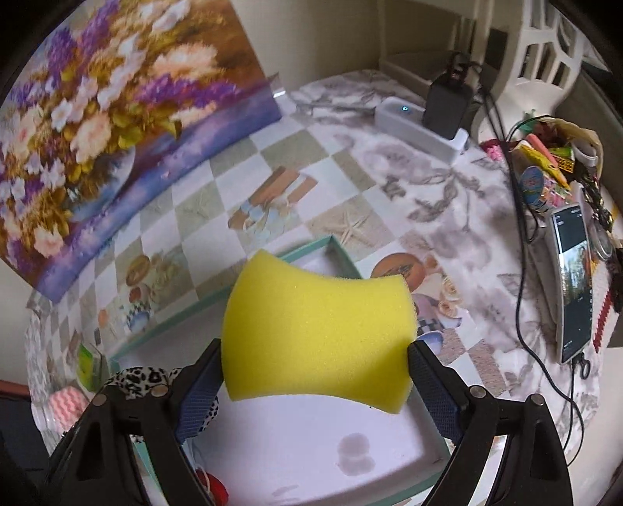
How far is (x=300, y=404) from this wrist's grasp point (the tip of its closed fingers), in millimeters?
92

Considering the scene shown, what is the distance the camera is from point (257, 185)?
0.830ft

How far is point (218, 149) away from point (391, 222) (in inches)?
9.89

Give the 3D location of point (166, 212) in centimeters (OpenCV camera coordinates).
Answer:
(-20.1, -8.3, 26.9)

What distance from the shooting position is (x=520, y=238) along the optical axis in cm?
19.3

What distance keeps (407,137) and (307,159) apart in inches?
4.95

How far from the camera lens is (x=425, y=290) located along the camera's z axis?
197mm

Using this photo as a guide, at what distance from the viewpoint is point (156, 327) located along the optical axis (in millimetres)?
193

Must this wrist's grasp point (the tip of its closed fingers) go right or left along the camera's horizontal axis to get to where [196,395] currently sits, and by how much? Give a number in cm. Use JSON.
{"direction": "left", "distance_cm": 4.5}

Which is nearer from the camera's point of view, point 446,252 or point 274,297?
point 274,297

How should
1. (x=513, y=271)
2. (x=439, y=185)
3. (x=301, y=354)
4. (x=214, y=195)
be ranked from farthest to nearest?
1. (x=214, y=195)
2. (x=439, y=185)
3. (x=513, y=271)
4. (x=301, y=354)

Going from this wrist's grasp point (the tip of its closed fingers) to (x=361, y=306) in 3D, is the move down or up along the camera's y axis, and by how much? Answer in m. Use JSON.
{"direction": "up", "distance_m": 0.021}

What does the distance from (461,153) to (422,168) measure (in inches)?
2.84

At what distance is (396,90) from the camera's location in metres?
0.284

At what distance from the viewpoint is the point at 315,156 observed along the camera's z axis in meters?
0.254

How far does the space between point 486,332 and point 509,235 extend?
0.114 meters

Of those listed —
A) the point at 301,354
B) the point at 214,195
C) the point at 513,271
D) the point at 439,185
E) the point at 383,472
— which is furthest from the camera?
the point at 214,195

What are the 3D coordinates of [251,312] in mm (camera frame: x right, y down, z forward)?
(-30, 18, 106)

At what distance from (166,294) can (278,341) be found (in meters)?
0.201

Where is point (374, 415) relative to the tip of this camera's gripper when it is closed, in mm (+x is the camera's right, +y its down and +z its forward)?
(48, 81, 41)

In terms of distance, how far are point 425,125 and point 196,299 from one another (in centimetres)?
31.8

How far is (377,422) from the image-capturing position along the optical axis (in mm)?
168

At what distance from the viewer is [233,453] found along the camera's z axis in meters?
0.173

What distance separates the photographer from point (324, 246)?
0.202 m

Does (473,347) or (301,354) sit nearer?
(301,354)

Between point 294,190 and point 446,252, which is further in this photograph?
point 294,190

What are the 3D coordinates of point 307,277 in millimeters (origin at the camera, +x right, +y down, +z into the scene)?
(-4, 2, 119)
